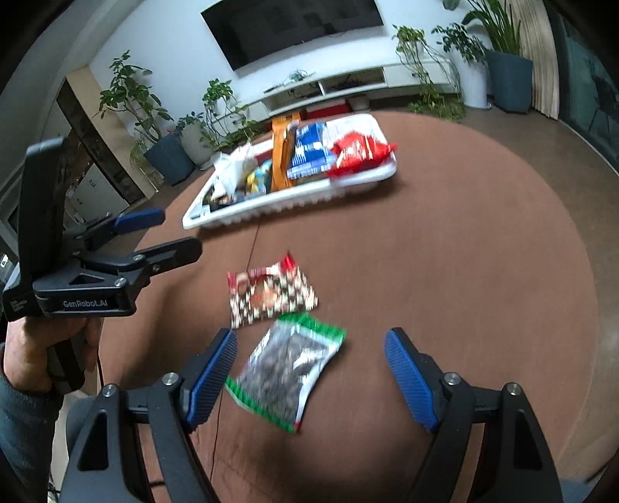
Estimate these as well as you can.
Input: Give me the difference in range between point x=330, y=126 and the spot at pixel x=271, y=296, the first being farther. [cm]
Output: Point x=330, y=126 is more remote from the camera than the spot at pixel x=271, y=296 by 14.1 cm.
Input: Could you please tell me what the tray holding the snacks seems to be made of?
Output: Plastic, it seems
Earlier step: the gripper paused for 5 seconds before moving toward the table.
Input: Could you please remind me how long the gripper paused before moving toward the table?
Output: The gripper paused for 5 seconds.
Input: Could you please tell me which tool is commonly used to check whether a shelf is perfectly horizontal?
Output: A spirit level
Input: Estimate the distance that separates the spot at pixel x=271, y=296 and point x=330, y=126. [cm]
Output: Measured point to point, the spot at pixel x=271, y=296 and point x=330, y=126 are 27.9 cm apart.
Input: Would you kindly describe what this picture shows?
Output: Two snack packets lie on a round brown table in front of a white tray of other packaged items, with black grippers in the foreground and potted plants and a wall-mounted screen behind.
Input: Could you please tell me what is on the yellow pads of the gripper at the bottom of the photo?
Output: The pads on that gripper are actually blue, not yellow, and nothing is being held between them.
